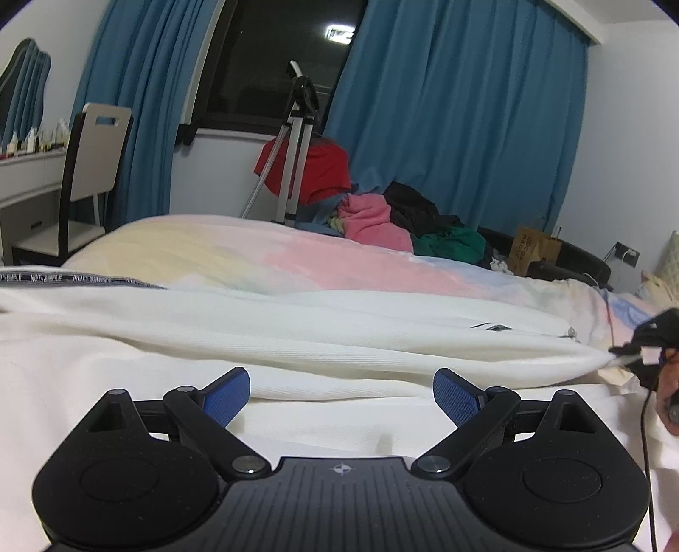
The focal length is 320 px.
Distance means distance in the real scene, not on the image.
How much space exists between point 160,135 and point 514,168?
2039 millimetres

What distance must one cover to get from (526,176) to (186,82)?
2054mm

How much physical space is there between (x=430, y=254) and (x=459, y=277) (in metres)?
0.694

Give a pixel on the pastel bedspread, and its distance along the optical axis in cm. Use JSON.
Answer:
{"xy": [263, 250], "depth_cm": 47.8}

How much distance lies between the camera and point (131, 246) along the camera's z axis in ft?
1.289

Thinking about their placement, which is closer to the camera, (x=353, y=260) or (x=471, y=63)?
(x=353, y=260)

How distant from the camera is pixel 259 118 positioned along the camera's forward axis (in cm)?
150.5

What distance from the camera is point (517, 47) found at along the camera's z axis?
1.277 m

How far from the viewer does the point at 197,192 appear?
5.064 feet

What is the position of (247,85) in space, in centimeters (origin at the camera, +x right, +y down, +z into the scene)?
(-53.2, -115.1, 142.9)

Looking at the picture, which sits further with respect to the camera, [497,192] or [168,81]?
[497,192]

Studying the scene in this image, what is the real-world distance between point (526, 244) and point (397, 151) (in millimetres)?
898

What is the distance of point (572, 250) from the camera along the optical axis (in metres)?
1.559

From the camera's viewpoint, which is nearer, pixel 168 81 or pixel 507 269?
pixel 168 81

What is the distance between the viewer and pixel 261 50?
4.407 feet

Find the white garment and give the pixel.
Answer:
(297,339)

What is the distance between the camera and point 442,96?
57.56 inches

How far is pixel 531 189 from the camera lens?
175.0 cm

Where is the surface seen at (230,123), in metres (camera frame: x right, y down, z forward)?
(-0.613, -0.923, 1.471)
